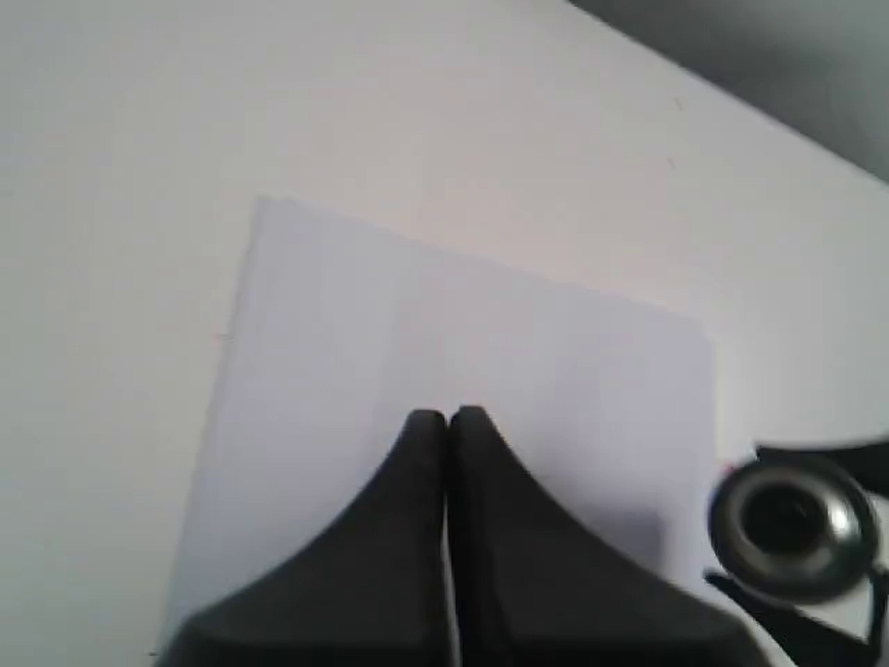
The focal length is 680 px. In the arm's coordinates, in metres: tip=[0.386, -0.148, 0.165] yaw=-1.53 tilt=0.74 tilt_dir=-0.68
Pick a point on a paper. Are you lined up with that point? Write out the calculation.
Paper: pixel (366, 325)
Going straight down, the gripper lands at: (200, 447)
Error right in the picture ≈ 0.075 m
Error up in the picture ≈ 0.057 m
Picture right, in the arm's axes = (cos(yaw), sin(yaw)) = (cos(-1.53), sin(-1.53)) = (0.041, -0.999)
Picture up, in the arm's axes = (-sin(yaw), cos(yaw)) = (0.999, 0.041)
Move = error right × picture right + error up × picture up = 0.075 × (0.041, -0.999) + 0.057 × (0.999, 0.041) = (0.060, -0.073) m
Target = tip + move = (0.386, -0.148) + (0.060, -0.073) = (0.446, -0.221) m
Distance to move = √(0.060² + (-0.073)²) = 0.094 m
Lined up (within 0.02 m)? 0.094 ≥ 0.02, so no
